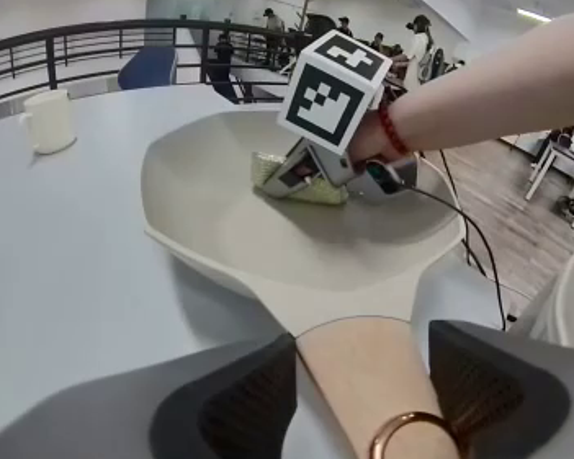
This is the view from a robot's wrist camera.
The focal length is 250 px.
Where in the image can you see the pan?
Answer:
x=226, y=239
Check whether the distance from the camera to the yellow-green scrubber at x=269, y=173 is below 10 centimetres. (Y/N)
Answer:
N
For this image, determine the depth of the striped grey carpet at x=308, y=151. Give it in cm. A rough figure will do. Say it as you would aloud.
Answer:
striped grey carpet not visible
